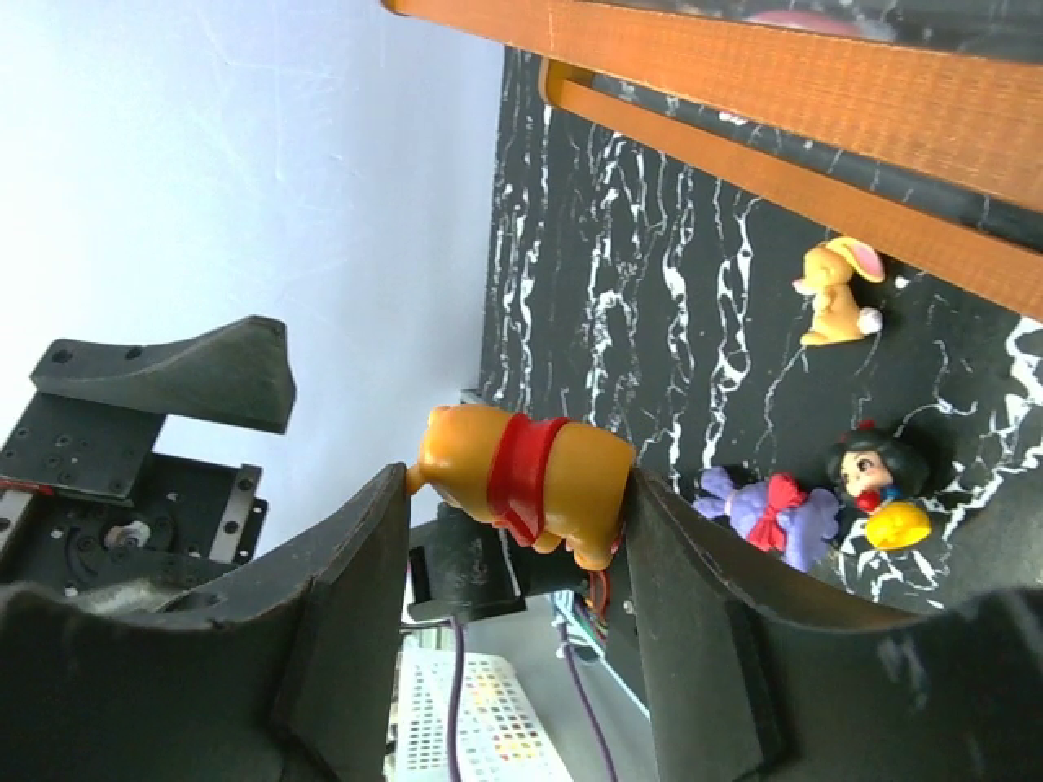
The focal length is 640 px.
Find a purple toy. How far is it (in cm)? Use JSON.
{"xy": [765, 510], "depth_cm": 32.4}
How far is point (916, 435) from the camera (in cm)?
27.9
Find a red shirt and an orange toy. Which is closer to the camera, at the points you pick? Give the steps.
Red shirt: pixel (525, 470), depth: about 13.0 cm
Orange toy: pixel (840, 294), depth: about 29.1 cm
Compare the depths: 13.0 < 29.1
Answer: red shirt
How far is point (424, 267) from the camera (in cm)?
71.6
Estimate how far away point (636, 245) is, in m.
0.46
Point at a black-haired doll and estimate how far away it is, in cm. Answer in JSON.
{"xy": [880, 479], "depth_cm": 26.7}
